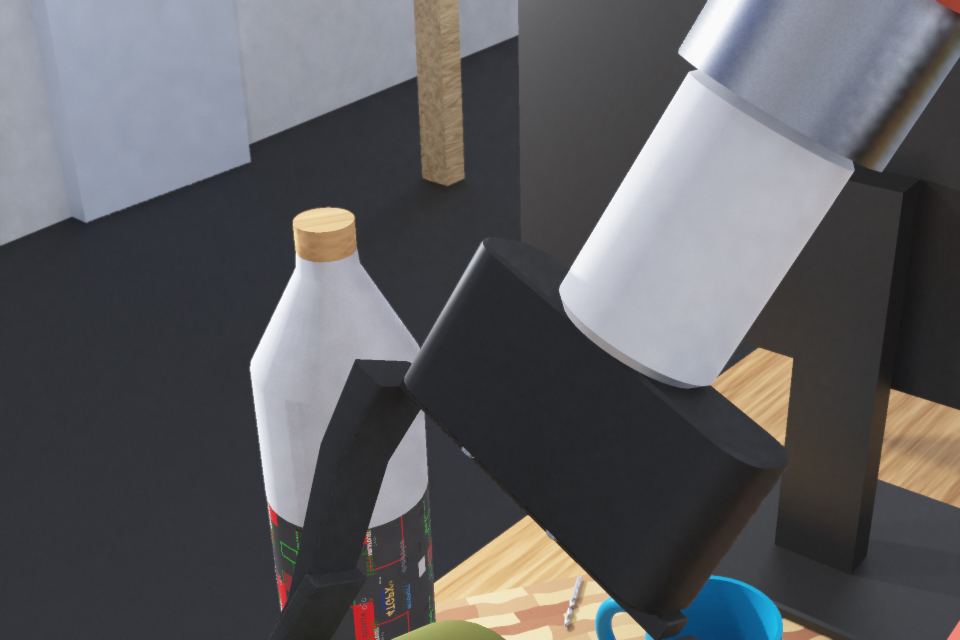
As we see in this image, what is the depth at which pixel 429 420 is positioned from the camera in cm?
268.8

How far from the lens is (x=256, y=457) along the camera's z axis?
258.4cm

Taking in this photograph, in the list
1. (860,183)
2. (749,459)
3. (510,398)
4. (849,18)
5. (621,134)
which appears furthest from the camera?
(621,134)

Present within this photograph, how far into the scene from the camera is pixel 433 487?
247.7cm

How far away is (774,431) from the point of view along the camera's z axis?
1.024 meters

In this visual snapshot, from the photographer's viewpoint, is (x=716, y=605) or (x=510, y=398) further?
(x=716, y=605)

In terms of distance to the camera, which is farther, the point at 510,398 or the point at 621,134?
the point at 621,134

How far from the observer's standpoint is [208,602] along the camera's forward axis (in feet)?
7.215

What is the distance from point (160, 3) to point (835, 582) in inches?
124.65

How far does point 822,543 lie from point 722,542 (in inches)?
22.60

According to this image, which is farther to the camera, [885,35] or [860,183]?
[860,183]

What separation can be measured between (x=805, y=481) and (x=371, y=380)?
54.1 cm

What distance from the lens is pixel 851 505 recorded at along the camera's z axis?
0.829 metres

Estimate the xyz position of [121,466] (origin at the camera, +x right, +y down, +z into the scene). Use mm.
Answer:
(-709, 290, 2568)

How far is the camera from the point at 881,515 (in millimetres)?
907

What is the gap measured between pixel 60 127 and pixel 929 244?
3154 mm

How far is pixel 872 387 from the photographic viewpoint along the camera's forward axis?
30.94 inches

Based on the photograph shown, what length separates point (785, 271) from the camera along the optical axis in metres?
0.314

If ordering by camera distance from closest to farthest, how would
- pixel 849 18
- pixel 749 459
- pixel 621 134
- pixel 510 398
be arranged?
1. pixel 849 18
2. pixel 749 459
3. pixel 510 398
4. pixel 621 134

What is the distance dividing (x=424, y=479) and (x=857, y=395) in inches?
11.10

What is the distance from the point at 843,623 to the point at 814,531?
0.068 metres

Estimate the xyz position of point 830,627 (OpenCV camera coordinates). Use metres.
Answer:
(0.218, 0.192, 0.809)

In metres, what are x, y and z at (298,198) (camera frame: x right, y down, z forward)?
(-0.526, -0.352, 3.766)
